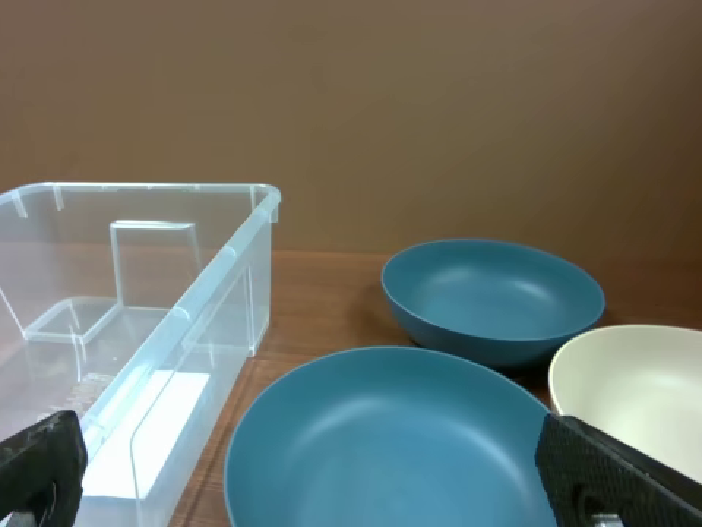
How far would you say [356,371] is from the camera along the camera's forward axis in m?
0.349

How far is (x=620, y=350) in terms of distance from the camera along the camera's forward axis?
14.94 inches

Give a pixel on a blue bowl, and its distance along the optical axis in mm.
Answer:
(386, 439), 336 mm

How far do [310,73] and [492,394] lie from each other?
1.316 feet

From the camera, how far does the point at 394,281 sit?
1.570 ft

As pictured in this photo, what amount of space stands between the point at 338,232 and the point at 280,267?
9.2 centimetres

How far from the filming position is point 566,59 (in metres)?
0.514

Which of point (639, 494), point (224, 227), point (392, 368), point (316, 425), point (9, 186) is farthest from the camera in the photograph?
point (9, 186)

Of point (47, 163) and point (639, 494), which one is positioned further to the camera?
point (47, 163)

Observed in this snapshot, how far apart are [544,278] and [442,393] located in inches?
8.64

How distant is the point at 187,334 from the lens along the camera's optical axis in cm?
25.1

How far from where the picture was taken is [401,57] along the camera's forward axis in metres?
0.527

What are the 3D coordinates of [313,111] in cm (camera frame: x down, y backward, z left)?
(-18.0, -56.2, 4.5)

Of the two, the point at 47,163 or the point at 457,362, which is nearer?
the point at 457,362

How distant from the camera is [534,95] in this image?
53.3cm

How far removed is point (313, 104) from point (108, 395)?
1.458ft

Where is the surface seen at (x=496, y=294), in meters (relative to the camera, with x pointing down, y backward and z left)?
(0.034, -0.519, -0.155)

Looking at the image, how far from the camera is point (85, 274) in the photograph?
49.0 centimetres
